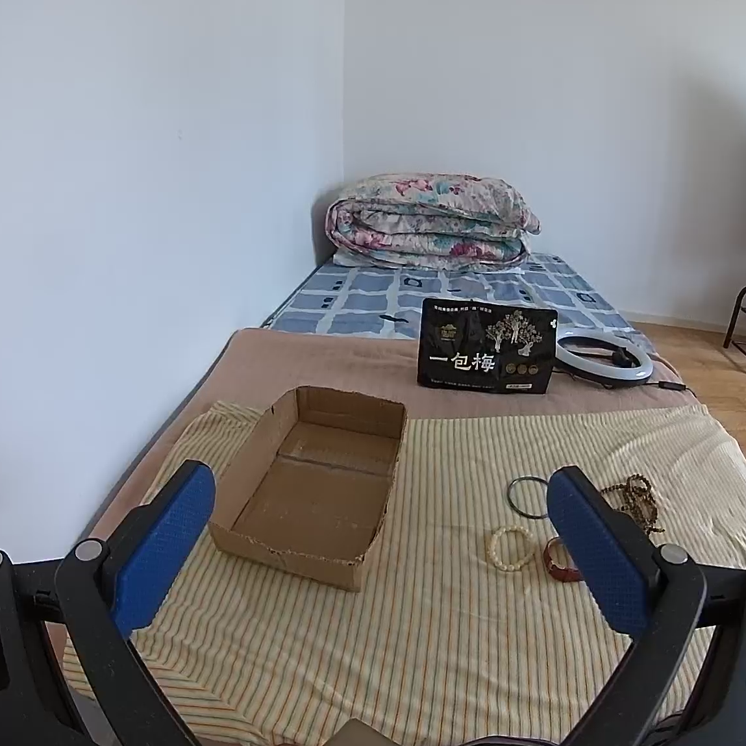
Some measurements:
- Would the gripper, opening to 400 millimetres, be too small for the cardboard box near [302, 495]? Return JSON.
- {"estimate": false}
- Suppose the fingers open to 300 millimetres. Is the black snack bag near [474, 345] too wide to slip between them? Return JSON.
- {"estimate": false}
- Hey, can you tell me whether the black snack bag near [474, 345] is closer to the camera or farther from it than the cardboard box near [302, 495]? Return JSON.
- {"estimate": "farther"}
- I need the cardboard box near [302, 495] at the black snack bag near [474, 345]. Do I move it left or right in the picture? Return JSON.
- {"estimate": "right"}
- The cardboard box near [302, 495] stays put; if you carried the striped cloth near [449, 650] there, would you move it right or left across the image? Return JSON.
- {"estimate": "left"}
- versus the striped cloth near [449, 650], is the black snack bag near [474, 345] farther or closer in camera depth? Return JSON.
- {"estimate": "farther"}
- relative to the black snack bag near [474, 345], is the cardboard box near [302, 495] down or up in the photo
Return JSON.
- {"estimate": "down"}
